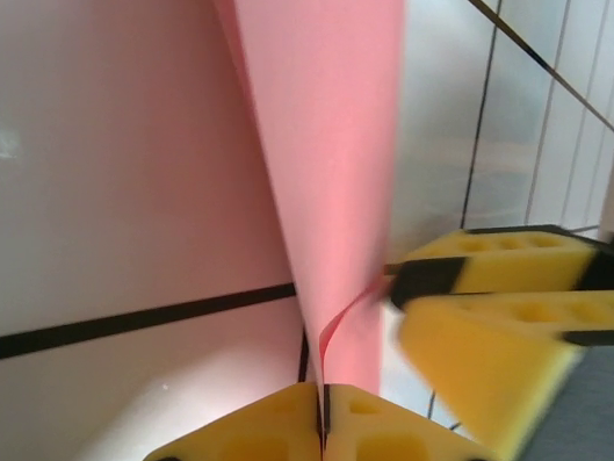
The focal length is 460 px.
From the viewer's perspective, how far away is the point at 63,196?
73 millimetres

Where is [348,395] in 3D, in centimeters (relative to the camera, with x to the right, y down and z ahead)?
(0.8, 3.0, 8.4)

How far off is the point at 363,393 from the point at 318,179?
0.182 feet

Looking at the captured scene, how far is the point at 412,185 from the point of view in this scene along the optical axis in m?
0.158

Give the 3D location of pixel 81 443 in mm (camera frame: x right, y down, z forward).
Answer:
(-41, 39, 83)

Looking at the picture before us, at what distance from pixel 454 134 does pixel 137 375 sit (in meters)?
0.141

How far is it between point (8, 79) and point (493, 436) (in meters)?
0.115

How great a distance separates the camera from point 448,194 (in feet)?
0.598

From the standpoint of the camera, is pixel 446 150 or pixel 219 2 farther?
pixel 446 150

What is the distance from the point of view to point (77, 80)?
0.236 feet

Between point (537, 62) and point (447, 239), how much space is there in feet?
0.471

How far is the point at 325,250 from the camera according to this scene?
0.408 ft

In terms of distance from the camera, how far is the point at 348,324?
137 mm

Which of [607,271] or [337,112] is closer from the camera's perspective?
[337,112]

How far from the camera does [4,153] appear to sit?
0.066 metres

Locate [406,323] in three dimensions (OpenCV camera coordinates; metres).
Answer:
(0.026, 0.024, 0.119)

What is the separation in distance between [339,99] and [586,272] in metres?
0.095

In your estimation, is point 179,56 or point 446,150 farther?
point 446,150

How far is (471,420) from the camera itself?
0.106 m

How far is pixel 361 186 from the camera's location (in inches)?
5.21

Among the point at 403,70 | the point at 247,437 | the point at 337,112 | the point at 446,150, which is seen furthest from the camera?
the point at 446,150

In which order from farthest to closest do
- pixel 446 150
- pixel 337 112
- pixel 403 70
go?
pixel 446 150, pixel 403 70, pixel 337 112

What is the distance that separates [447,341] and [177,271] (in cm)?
6.6
